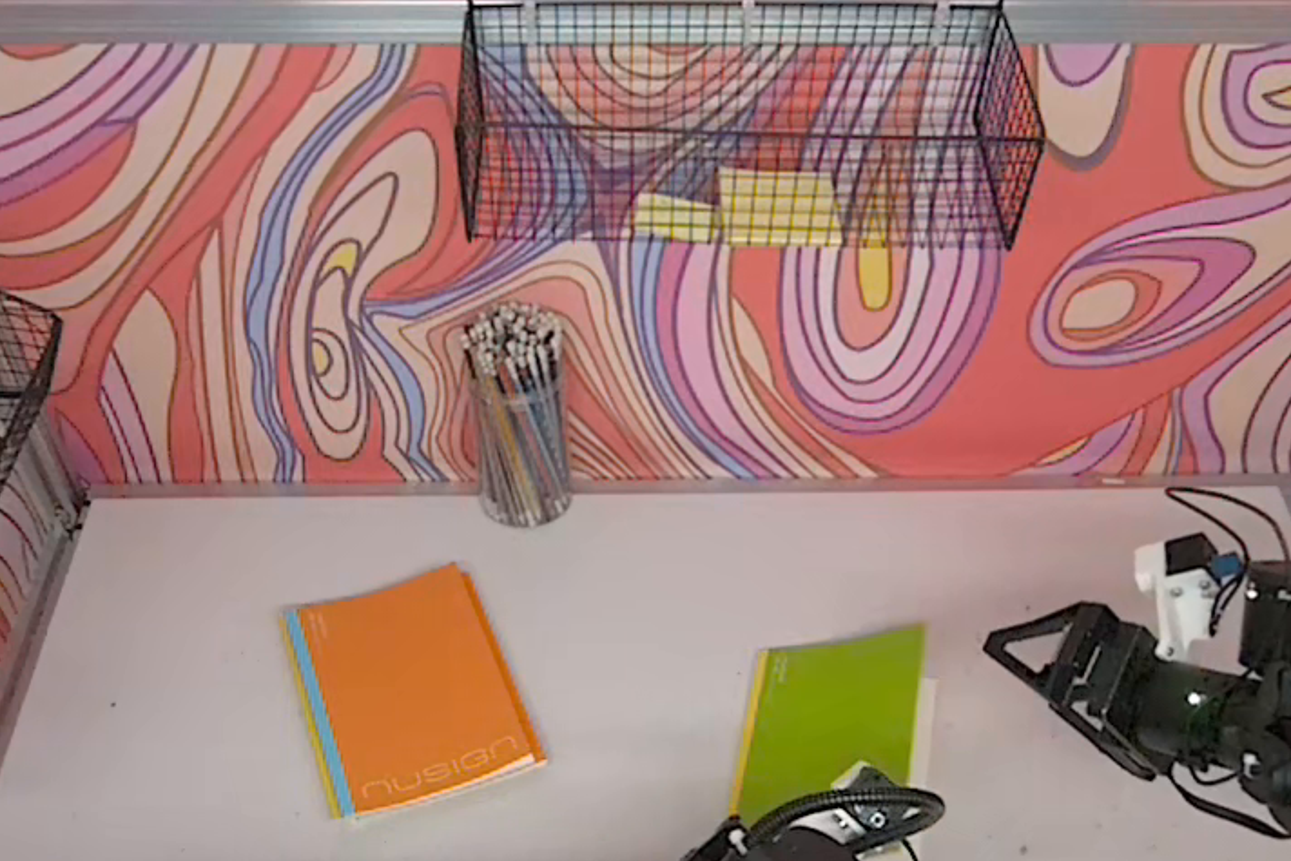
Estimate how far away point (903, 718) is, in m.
0.960
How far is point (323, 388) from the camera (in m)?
1.178
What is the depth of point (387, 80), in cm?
96.7
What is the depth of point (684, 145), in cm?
101.4
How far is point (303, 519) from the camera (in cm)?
124.9
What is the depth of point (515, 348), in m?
1.072
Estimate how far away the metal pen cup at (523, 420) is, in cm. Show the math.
Real span ≈ 20.2 cm
Opposite edges: (512, 308), (534, 533)
Span in pixels = sqrt((534 - 512)^2 + (533 - 308)^2) = 226 px
Focal length ≈ 1330 px
Distance = focal length * real span / span in pixels = 1330 * 20.2 / 226 = 118.9 cm
